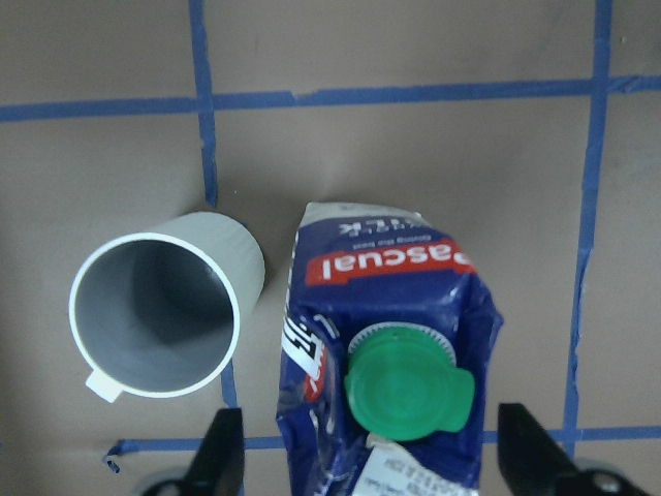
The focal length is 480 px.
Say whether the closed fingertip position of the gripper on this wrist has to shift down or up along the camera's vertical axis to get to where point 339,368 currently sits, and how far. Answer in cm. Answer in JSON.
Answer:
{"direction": "up", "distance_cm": 2.4}

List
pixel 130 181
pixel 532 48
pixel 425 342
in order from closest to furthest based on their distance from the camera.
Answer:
pixel 425 342 → pixel 532 48 → pixel 130 181

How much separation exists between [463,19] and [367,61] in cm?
6.2

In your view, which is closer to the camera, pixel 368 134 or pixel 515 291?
pixel 368 134

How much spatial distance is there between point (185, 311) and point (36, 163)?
0.135m

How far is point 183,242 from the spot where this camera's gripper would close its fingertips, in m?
0.120

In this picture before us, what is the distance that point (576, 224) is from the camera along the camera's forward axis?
31.3cm

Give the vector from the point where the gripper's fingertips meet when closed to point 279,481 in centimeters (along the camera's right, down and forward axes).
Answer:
(-5.4, 11.7, 19.7)

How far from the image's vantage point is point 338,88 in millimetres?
296

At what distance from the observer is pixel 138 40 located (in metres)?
0.292

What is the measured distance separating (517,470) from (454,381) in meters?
0.027

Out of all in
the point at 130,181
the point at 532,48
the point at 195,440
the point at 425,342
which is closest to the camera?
the point at 425,342

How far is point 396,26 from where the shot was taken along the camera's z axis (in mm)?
288

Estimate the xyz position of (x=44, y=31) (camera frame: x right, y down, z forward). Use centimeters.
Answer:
(-17.9, -13.1, 29.1)

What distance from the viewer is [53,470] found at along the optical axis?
357mm

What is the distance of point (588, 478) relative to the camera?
0.339 ft

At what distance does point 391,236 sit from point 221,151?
0.173 metres

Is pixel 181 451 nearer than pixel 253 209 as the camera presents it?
No

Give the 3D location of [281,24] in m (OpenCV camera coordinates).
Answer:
(-0.033, -0.134, 0.289)

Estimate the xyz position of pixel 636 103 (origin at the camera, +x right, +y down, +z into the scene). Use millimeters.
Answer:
(187, -88, 296)

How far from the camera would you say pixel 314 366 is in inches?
5.97

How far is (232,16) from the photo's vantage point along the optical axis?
0.945 ft

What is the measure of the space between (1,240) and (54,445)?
15.7 cm

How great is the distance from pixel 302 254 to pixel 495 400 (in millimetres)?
228

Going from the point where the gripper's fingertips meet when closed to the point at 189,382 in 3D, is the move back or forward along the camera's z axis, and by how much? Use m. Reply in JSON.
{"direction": "forward", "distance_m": 0.082}

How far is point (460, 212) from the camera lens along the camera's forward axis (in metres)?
0.312

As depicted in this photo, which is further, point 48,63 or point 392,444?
point 48,63
